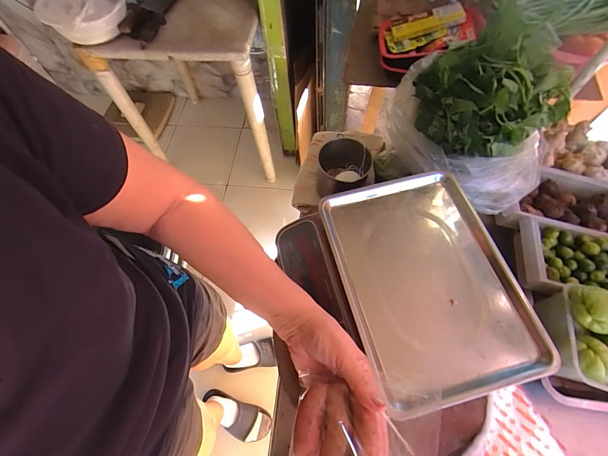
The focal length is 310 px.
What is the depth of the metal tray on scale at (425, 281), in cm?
45.7
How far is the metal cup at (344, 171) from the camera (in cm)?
69.1
